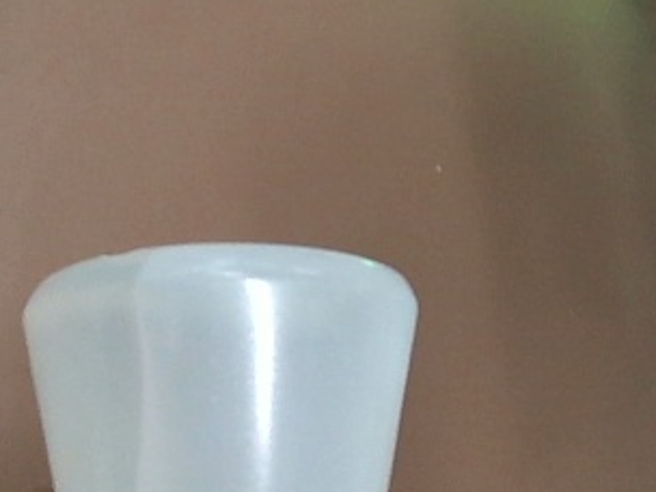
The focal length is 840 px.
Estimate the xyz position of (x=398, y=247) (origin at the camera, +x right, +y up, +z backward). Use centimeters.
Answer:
(4.0, -0.1, -49.1)

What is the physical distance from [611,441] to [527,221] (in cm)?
20.0

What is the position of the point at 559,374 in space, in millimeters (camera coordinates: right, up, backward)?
(165, -92, -596)

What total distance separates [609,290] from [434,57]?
24.3 cm

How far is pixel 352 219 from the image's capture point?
18.40 inches

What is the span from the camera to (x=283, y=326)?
0.121 m

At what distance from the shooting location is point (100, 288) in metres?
0.122

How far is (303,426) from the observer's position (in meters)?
0.122

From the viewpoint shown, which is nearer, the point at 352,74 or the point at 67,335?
the point at 67,335

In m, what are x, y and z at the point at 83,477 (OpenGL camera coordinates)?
(-0.037, -0.035, -0.122)

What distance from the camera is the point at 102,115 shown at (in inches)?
14.56

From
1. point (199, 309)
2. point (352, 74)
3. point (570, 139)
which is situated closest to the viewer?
point (199, 309)

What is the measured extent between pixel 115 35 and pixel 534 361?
356 millimetres

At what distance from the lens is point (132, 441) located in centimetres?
11.8

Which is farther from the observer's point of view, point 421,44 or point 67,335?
point 421,44

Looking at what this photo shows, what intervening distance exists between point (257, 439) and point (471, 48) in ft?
1.487

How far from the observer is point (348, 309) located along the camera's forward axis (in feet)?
0.419

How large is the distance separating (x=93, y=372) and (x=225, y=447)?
0.074 ft

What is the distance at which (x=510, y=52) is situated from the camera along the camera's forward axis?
56.1 cm

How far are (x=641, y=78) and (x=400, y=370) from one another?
59.7cm

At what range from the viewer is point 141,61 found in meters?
0.383

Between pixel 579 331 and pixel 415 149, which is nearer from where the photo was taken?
pixel 415 149

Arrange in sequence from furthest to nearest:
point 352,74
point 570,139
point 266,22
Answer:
point 570,139 > point 352,74 > point 266,22
